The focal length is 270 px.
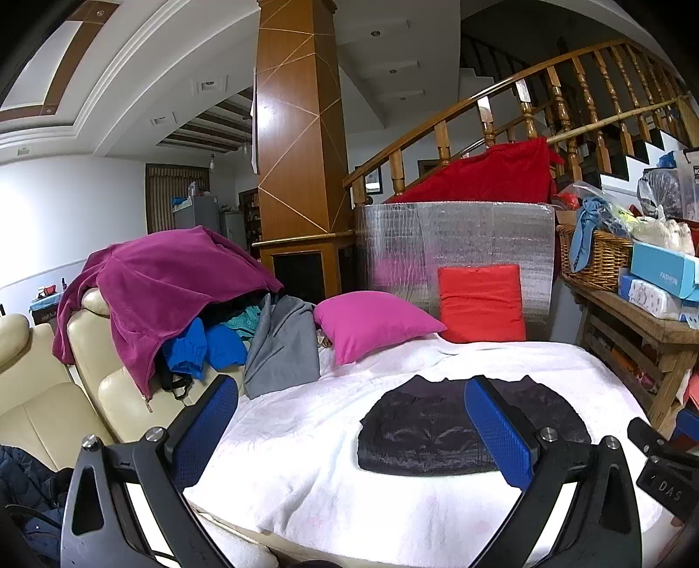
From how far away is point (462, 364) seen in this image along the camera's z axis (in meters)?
0.874

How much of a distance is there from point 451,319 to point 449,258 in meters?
0.323

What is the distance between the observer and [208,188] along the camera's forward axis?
14.572ft

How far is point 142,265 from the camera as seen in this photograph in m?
0.601

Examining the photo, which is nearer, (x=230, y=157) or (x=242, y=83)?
(x=242, y=83)

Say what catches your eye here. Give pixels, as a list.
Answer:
- cream sofa (39, 393)

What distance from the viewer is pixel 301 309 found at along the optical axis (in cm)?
106.3

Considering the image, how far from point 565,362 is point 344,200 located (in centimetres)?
127.8

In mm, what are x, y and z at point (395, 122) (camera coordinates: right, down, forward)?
(793, -3044, 3833)

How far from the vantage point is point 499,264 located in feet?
3.846

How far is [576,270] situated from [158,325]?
52.93 inches

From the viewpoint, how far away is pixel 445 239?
4.045ft

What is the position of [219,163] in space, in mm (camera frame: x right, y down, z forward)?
(-2631, -2767, 4442)

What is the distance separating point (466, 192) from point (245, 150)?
4.603m

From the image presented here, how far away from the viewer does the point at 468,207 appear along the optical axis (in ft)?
3.733

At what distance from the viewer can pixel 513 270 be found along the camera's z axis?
111.8 centimetres

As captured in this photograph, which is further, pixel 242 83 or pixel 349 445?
pixel 242 83

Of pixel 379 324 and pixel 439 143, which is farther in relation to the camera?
pixel 439 143
